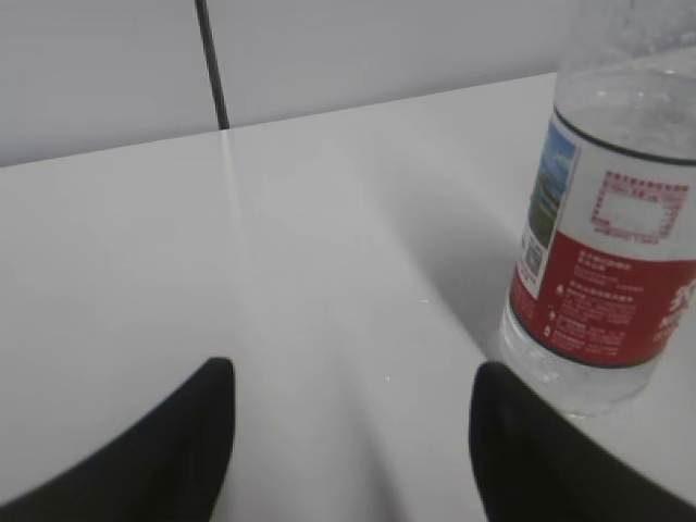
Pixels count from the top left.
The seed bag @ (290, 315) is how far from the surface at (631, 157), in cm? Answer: No seed bag in view
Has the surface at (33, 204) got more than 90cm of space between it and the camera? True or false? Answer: False
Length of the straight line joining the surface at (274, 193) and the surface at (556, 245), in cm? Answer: 21.5
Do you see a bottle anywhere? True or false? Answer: True
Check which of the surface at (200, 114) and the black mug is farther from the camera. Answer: No black mug in view
